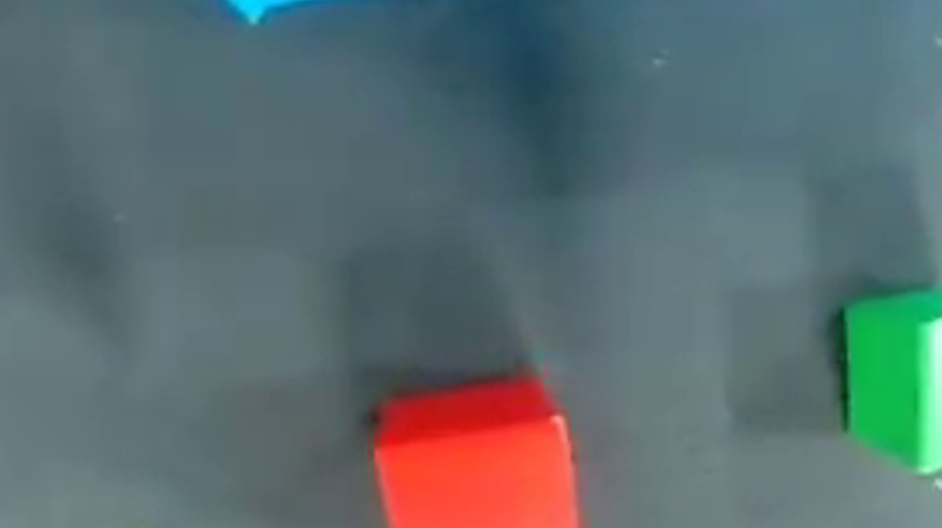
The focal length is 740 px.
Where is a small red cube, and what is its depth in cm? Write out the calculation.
Position in the image: (478, 459)
Edges: (386, 506), (573, 475)
Span in pixels = √((573 − 386)² + (506 − 475)²) = 190 px
Real span ≈ 3.0 cm
Depth = focal length × real span / span in pixels = 740 × 3.0 / 190 = 11.7 cm
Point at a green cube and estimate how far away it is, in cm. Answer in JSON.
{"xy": [936, 354], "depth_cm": 11.1}
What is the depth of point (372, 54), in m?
0.134
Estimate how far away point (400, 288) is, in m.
0.138
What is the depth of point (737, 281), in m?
0.138
